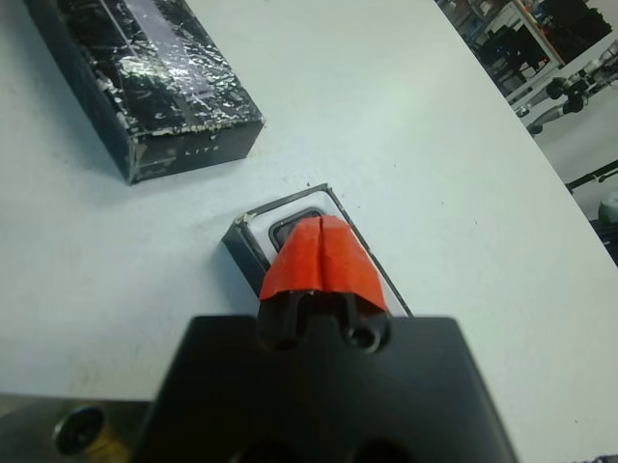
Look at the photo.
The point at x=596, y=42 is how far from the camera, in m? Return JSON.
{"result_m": 2.380}
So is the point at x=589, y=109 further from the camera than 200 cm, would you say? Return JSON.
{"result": true}
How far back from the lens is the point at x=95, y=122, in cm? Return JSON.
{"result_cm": 10.6}
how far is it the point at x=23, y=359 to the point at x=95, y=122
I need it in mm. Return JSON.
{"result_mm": 83}
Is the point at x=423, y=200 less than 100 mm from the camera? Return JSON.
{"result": false}
